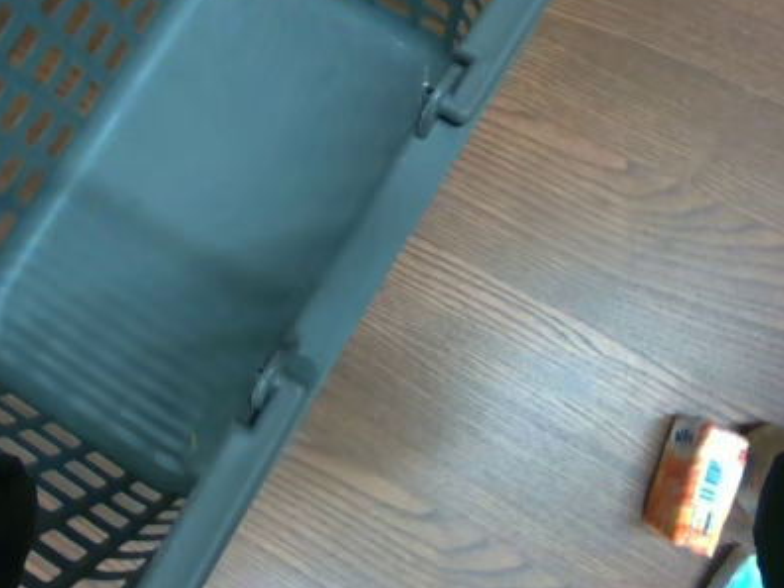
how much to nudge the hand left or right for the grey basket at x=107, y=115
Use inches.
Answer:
left: 7.7 in
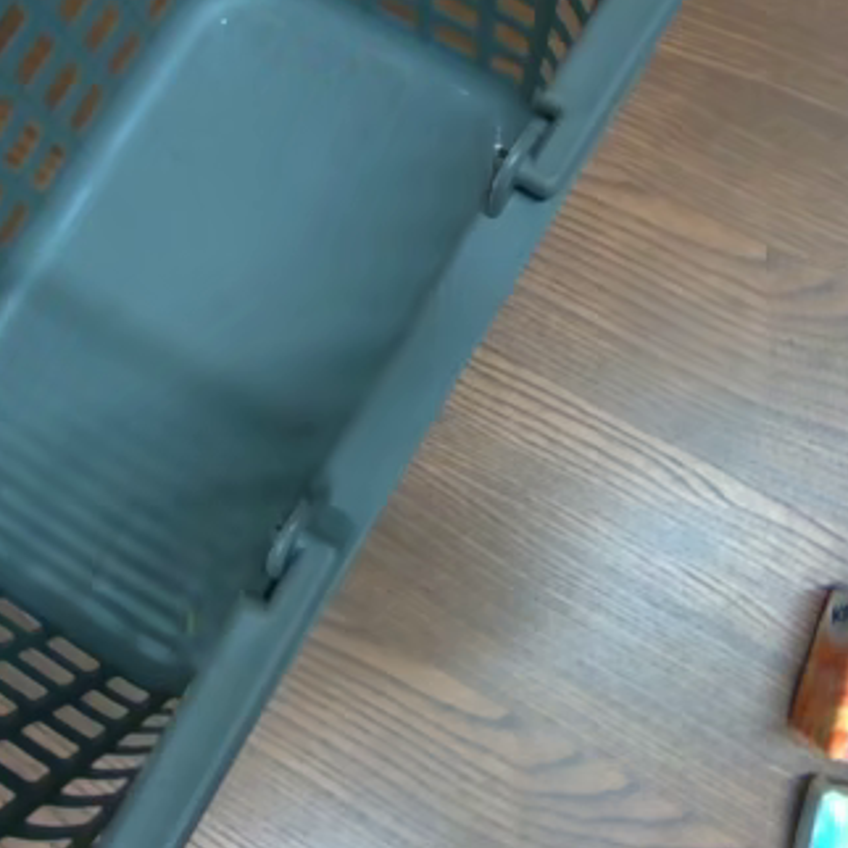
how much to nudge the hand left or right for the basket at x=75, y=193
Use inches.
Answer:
left: 7.7 in
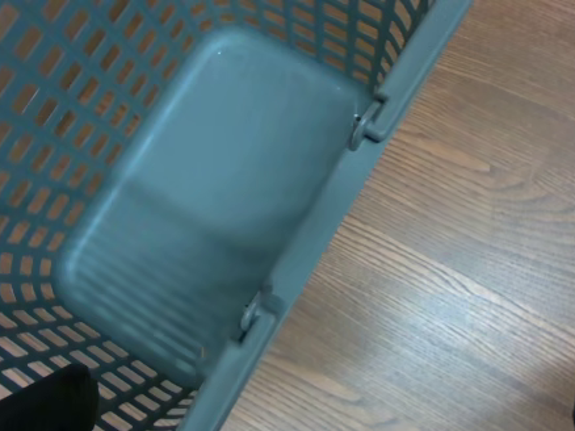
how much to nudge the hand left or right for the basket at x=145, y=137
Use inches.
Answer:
left: 7.8 in
